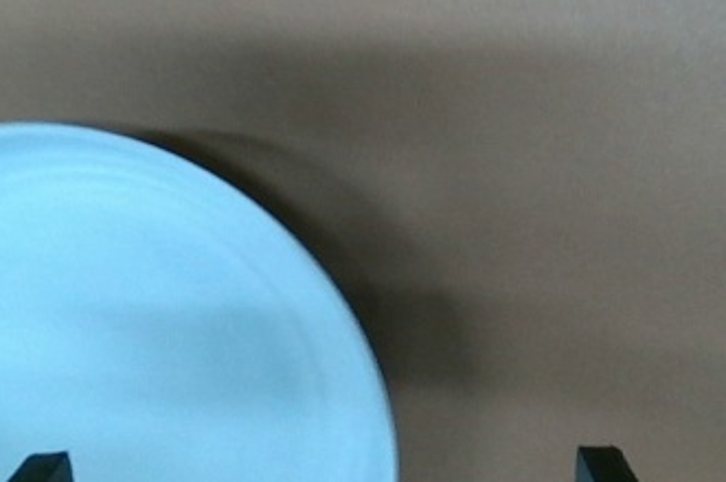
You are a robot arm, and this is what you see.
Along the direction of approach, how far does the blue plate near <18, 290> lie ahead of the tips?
About 115 millimeters.
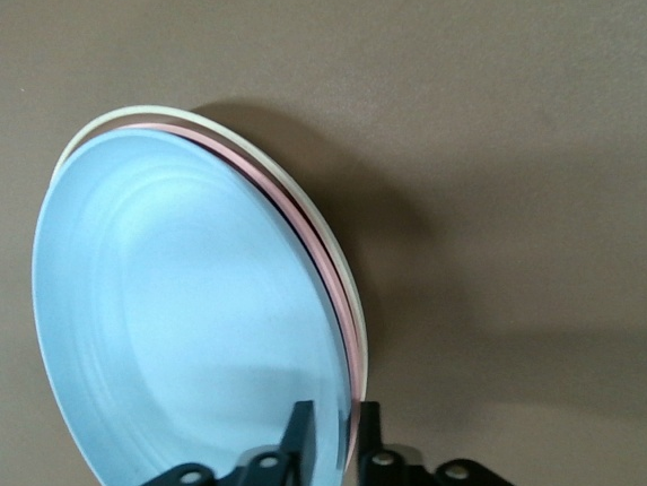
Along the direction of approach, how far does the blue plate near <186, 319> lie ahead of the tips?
About 53 millimeters.
